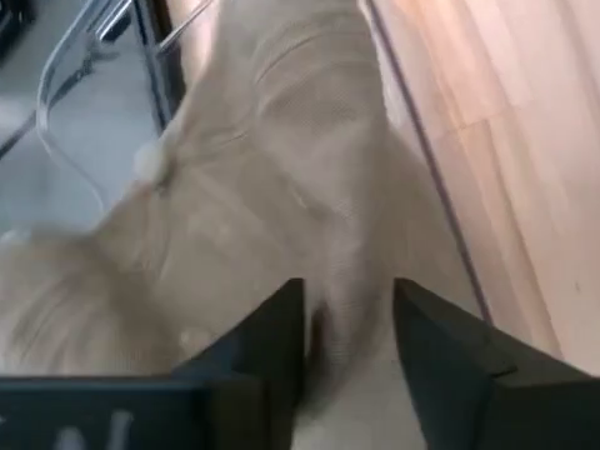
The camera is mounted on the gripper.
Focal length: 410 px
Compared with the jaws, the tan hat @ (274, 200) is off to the left.
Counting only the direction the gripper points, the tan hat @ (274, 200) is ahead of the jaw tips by 0.041 m.
